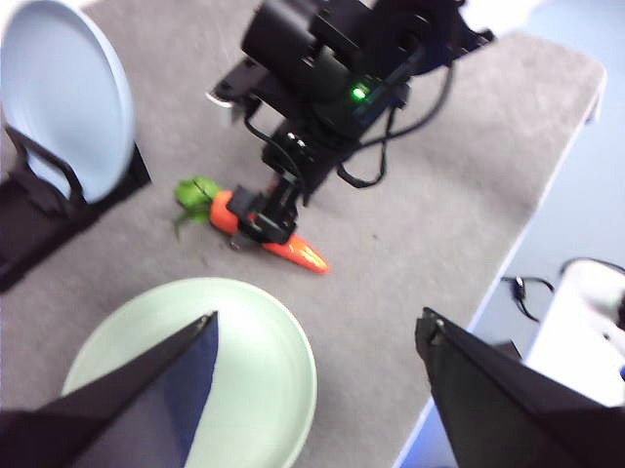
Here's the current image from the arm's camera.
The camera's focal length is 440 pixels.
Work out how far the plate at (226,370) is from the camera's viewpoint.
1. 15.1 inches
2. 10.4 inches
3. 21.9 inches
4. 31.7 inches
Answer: 1
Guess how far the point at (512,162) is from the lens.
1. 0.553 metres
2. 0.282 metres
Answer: 1
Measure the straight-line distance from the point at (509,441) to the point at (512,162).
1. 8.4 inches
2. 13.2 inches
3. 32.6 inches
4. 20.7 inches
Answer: 4
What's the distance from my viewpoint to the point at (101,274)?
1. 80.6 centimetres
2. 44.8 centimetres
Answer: 2
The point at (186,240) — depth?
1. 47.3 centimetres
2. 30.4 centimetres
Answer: 1
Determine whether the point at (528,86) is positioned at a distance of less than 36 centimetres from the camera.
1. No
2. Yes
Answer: 1
